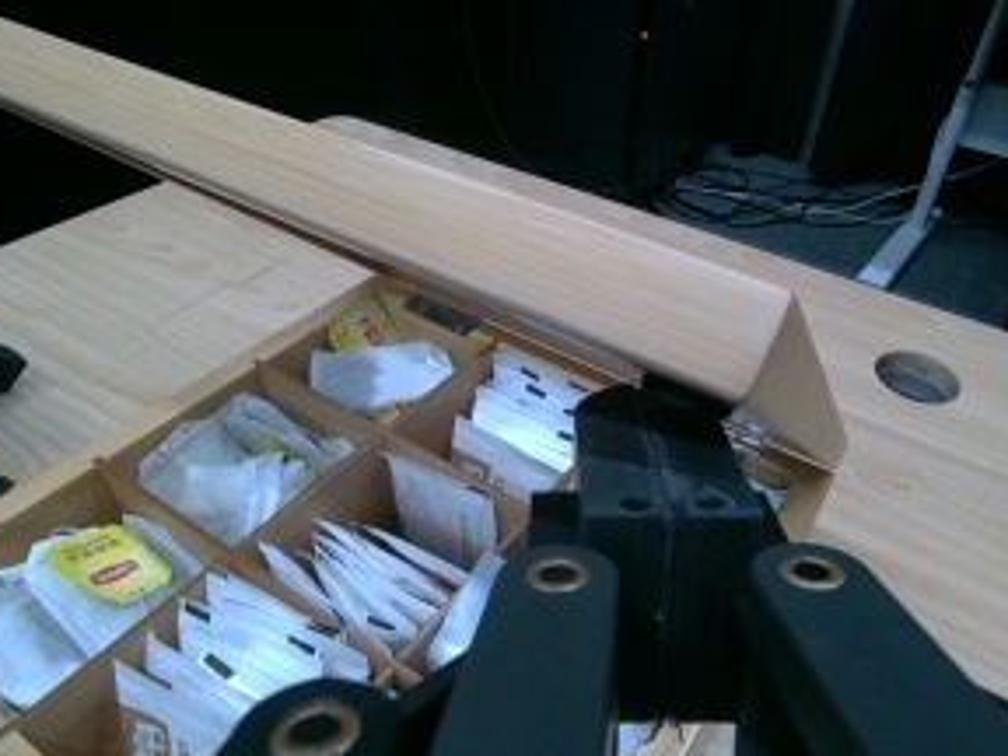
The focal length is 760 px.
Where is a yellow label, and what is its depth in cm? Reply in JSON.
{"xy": [106, 561], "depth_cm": 24.7}
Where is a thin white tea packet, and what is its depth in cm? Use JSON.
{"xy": [372, 379], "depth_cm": 32.6}
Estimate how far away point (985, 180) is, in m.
2.130
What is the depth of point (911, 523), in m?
0.364
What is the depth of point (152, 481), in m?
0.277
